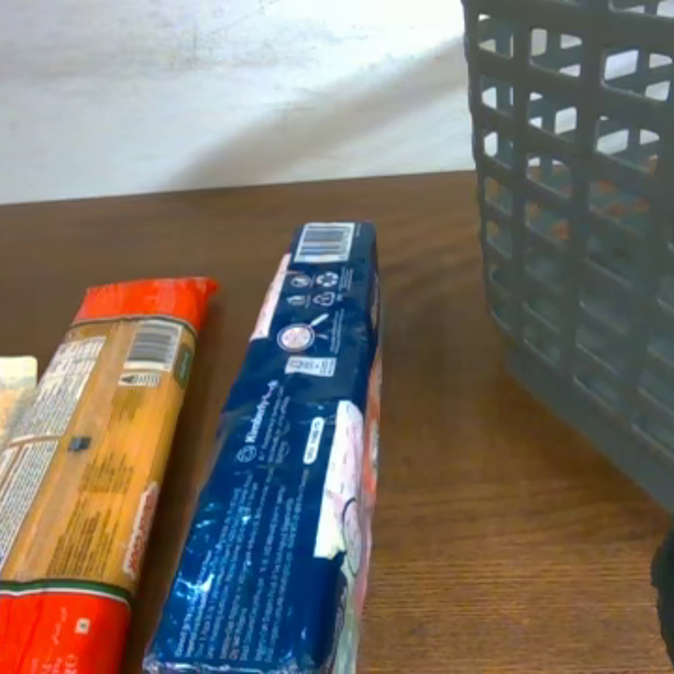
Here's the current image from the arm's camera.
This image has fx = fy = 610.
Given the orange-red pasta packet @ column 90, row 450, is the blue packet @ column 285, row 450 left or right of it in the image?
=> Right.
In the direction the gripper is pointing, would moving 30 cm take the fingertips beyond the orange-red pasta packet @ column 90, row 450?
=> Yes.
